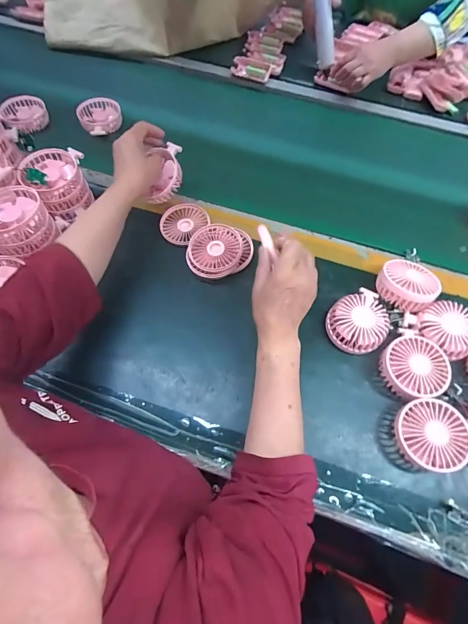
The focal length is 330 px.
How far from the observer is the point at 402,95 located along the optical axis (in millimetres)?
814

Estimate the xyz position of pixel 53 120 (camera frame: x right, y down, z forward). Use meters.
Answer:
(-0.413, -0.438, 0.759)

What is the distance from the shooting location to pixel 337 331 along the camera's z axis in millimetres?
498

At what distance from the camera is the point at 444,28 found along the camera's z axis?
74.7 cm

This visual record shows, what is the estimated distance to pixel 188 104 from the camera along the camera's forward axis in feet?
2.819

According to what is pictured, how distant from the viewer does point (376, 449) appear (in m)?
0.461

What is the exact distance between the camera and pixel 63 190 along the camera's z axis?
0.537 m

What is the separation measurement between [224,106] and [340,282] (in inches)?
21.86

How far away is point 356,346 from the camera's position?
49.3cm

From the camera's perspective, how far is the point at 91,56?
2.976 feet

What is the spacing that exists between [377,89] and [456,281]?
55.7cm

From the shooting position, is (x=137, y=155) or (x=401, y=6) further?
(x=401, y=6)

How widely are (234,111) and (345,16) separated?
1.949 ft

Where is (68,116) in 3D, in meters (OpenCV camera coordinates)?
(-0.378, -0.446, 0.757)

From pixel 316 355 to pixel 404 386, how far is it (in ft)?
0.423

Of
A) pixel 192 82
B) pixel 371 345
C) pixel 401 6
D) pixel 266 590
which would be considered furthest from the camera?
pixel 401 6

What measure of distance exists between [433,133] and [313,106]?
0.936 ft

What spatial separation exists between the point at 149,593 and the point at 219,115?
2.934ft

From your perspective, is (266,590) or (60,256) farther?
(60,256)

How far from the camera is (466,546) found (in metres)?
0.406

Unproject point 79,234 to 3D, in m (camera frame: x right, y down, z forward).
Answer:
(-0.227, -0.114, 0.487)

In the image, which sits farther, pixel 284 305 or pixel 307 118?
pixel 307 118

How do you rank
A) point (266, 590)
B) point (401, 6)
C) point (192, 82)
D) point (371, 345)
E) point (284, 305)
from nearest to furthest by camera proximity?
point (266, 590) → point (284, 305) → point (371, 345) → point (192, 82) → point (401, 6)
